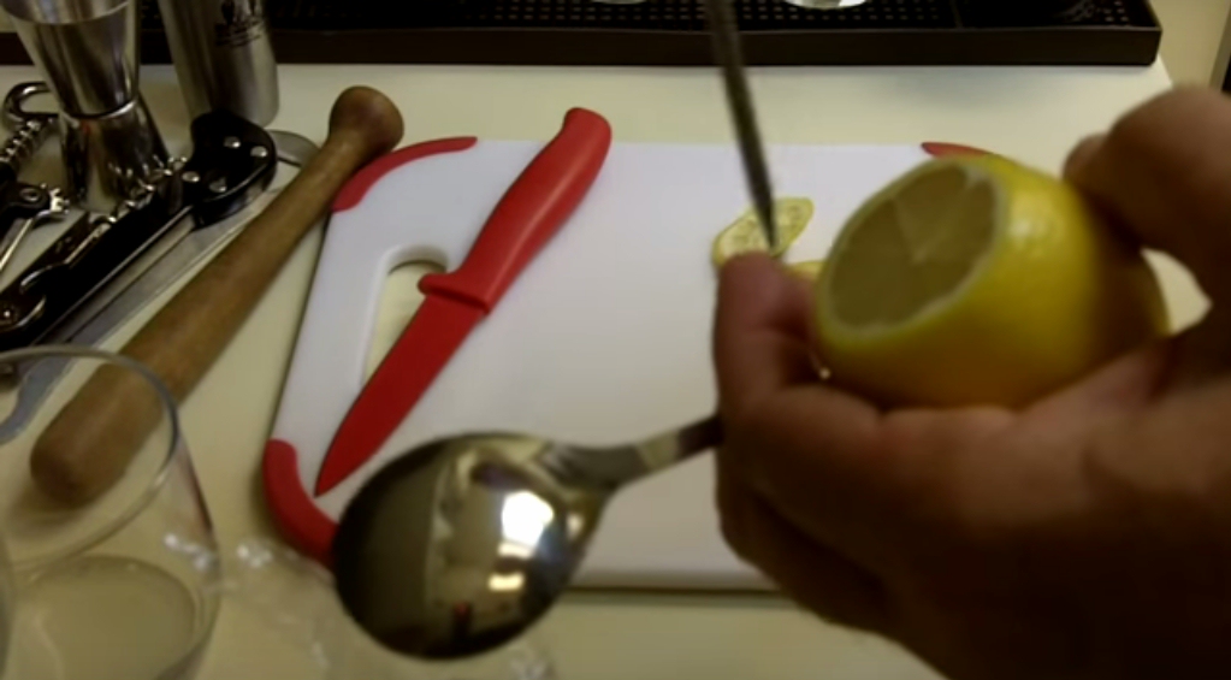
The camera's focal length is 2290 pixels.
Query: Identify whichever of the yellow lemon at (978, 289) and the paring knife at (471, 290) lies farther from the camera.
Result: paring knife
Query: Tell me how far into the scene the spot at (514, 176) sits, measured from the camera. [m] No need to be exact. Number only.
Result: 0.82
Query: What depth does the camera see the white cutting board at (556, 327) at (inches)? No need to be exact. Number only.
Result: 30
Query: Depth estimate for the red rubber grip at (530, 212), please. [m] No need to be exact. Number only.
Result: 0.79
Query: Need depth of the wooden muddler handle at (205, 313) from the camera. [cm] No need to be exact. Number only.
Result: 75
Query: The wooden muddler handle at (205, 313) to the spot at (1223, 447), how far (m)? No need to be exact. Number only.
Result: 0.36
